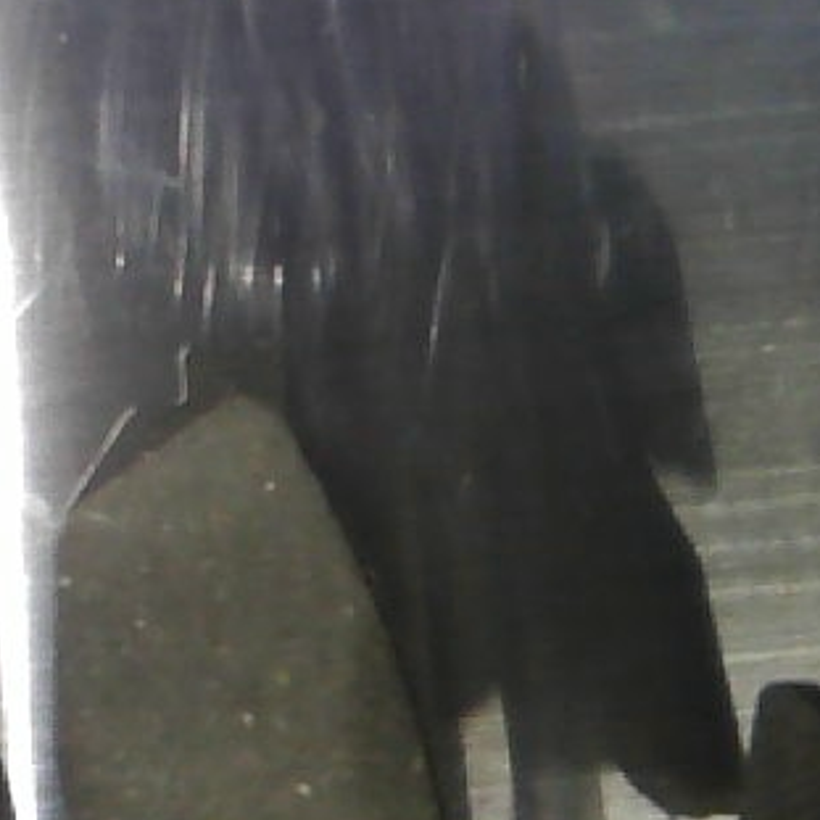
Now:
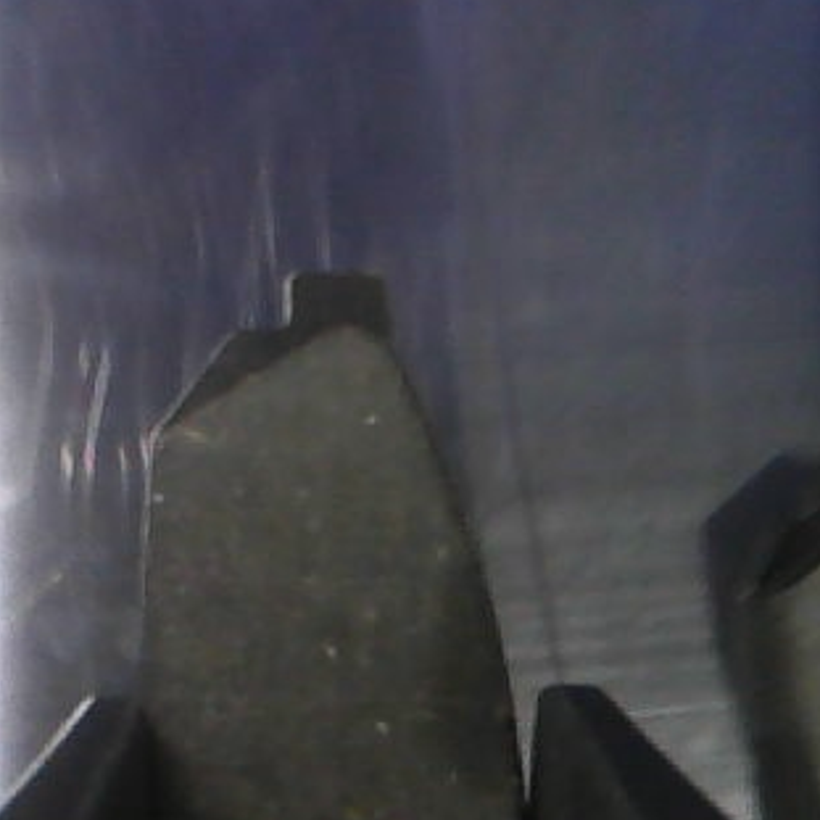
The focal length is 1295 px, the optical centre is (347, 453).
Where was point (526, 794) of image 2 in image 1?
on the gripper
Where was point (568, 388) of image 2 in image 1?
[709, 137]
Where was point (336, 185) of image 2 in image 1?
out of view
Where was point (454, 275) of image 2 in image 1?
out of view
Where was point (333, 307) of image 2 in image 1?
moved
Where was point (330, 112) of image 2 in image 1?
out of view
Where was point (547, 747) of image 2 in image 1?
on the gripper
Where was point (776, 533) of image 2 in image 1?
out of view
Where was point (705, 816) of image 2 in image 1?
on the gripper
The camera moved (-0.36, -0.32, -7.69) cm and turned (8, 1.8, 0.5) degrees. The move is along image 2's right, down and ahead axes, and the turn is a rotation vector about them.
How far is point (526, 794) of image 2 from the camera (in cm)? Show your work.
Same point in image 1: it moves with the camera, so can't triangulate
Depth by eye ≈ 11.5 cm
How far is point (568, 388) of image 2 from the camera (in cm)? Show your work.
Same point in image 1: (709, 137)
Lens distortion: small
With the camera's turn undone = (709, 137) rotated by (-8, -1.8, -0.5) degrees = (656, 322)
Disparity in x = 656 − 568 = 88 px
Pixels from centre = 656 − 347 = 309 px
Depth = (focal length × move right − pixels from centre × move ahead) ÷ disparity = (1295 × (-0.36) − 309 × (-7.69)) ÷ 88 = (-466.2 − (-2376.21)) ÷ 88 = 1910.01 ÷ 88 = 21.7 cm
